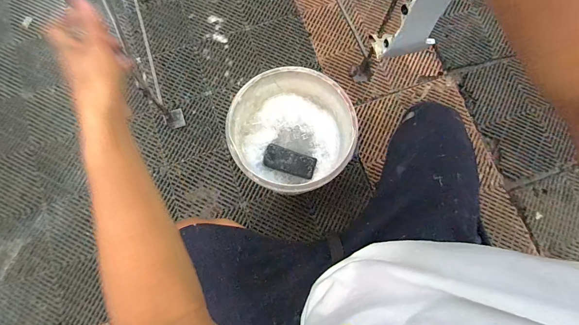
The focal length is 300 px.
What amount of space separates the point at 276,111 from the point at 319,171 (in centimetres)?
20.3

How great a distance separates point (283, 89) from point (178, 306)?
0.586 meters

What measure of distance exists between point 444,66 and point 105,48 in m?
1.042

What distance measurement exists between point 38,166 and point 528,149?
1.597 metres

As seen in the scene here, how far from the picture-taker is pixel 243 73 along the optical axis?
1.044 metres

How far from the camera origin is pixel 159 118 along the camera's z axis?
99.3 cm

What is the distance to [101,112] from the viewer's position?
1.030 feet

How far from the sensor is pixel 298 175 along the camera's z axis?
31.64 inches

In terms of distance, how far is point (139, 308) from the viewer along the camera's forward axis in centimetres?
29.5

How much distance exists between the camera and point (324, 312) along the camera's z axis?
43.7 cm

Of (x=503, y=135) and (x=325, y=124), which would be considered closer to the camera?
(x=325, y=124)

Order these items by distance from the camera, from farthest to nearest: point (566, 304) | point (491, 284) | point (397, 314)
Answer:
point (397, 314)
point (491, 284)
point (566, 304)

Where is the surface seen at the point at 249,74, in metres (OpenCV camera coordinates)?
(-0.140, -0.309, 1.044)

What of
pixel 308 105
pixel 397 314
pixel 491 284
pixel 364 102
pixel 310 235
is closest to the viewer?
pixel 491 284

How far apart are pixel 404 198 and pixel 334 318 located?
11.37 inches

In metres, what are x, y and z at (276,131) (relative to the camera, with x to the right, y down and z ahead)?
(-0.037, -0.086, 0.821)

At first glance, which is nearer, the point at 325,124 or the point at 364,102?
the point at 325,124

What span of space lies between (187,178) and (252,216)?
247 mm

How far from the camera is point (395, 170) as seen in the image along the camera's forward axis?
2.030ft

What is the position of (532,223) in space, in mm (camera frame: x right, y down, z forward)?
(751, 189, 923)

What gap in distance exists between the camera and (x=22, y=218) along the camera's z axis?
936 mm

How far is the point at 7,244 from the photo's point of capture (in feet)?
3.020

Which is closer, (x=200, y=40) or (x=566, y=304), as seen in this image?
(x=566, y=304)
